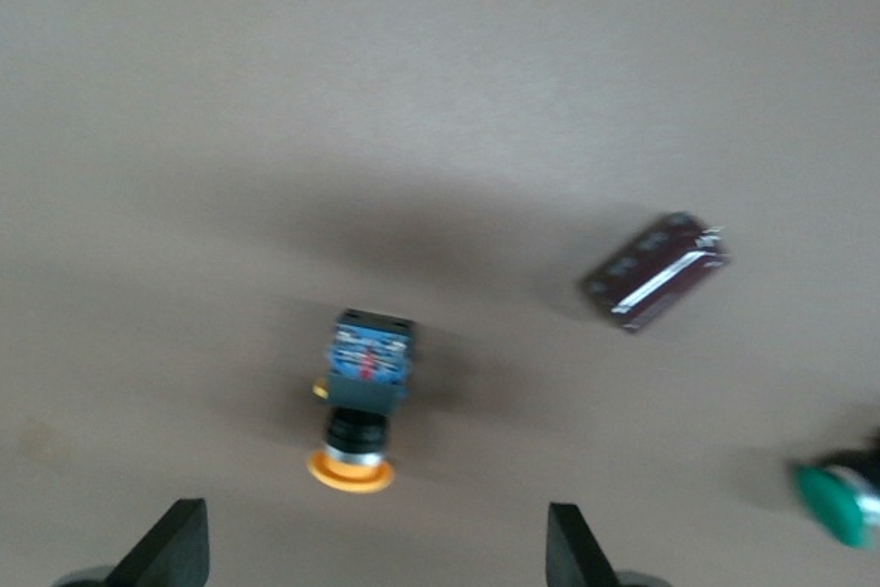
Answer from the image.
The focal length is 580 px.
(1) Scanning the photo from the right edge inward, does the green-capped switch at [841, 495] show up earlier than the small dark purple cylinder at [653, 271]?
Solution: Yes
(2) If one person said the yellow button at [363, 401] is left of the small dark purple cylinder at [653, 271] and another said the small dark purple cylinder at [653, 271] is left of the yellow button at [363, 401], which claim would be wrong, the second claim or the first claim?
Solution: The second claim
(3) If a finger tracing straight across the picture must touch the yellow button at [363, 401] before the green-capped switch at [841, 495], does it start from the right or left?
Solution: Left
